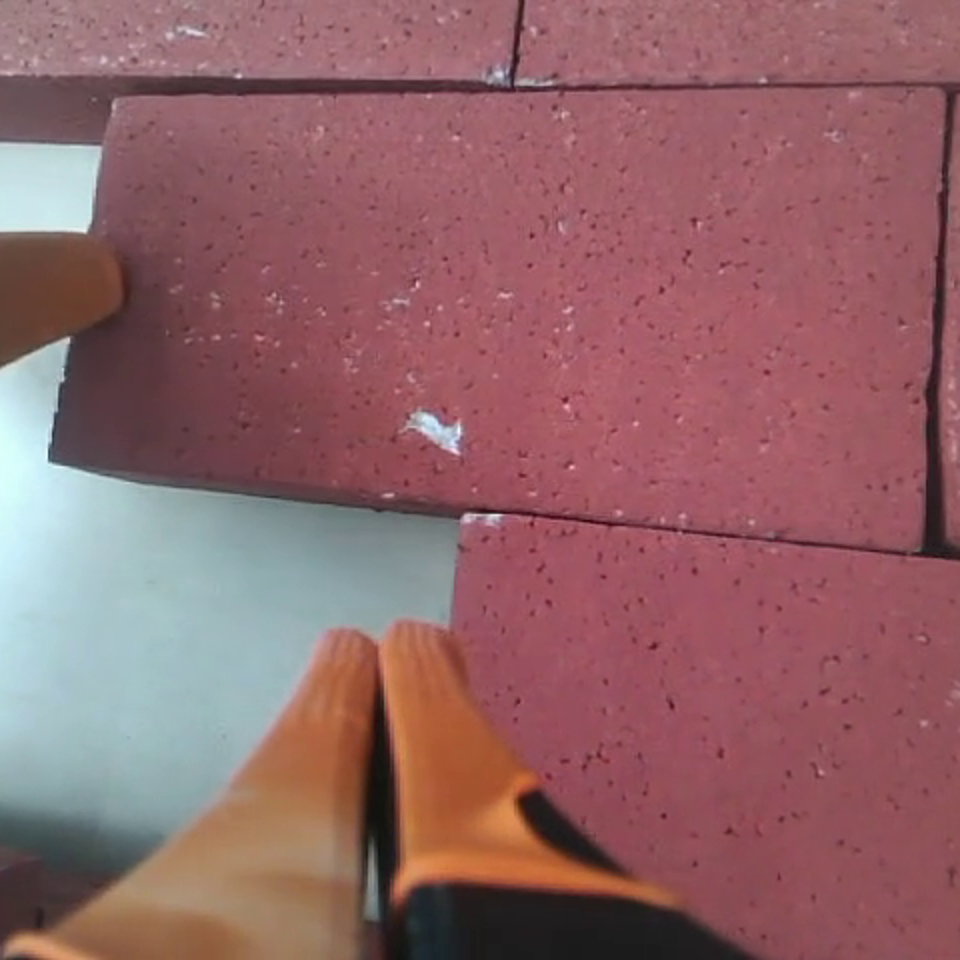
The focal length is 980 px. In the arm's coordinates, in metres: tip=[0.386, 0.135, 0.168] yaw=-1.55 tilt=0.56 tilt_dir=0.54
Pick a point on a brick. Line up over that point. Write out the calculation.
Brick: pixel (659, 299)
Where the gripper would land: (531, 629)
Gap right in the image ≈ 0.033 m
Gap up in the image ≈ 0.085 m
Image right, in the arm's axes = (cos(yaw), sin(yaw)) = (cos(-1.55), sin(-1.55)) = (0.021, -1.000)
Image up, in the arm's axes = (-sin(yaw), cos(yaw)) = (1.000, 0.021)
Move = gap right · image right + gap up · image up = 0.033 · (0.021, -1.000) + 0.085 · (1.000, 0.021) = (0.086, -0.031) m
Goal = tip + move = (0.386, 0.135) + (0.086, -0.031) = (0.472, 0.104) m
Distance to move = √(0.086² + (-0.031)²) = 0.091 m
Lined up already (within 0.02 m)? 0.091 ≥ 0.02, so no
